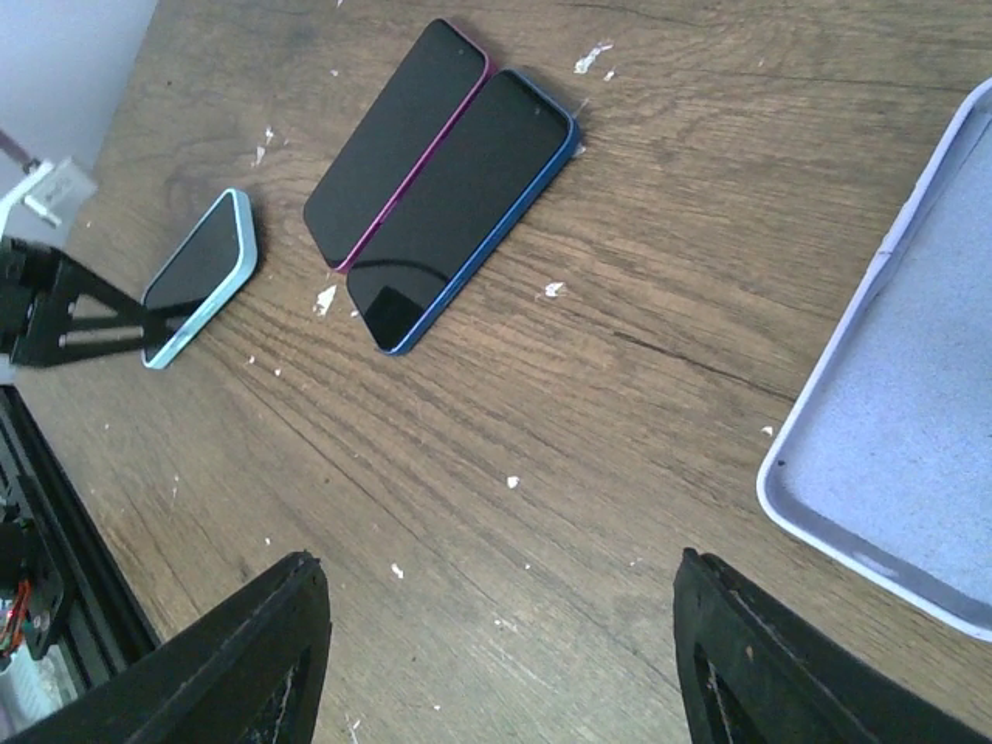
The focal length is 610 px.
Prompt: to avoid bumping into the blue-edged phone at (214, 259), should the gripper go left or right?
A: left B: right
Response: B

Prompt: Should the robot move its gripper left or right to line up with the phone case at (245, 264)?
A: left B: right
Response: A

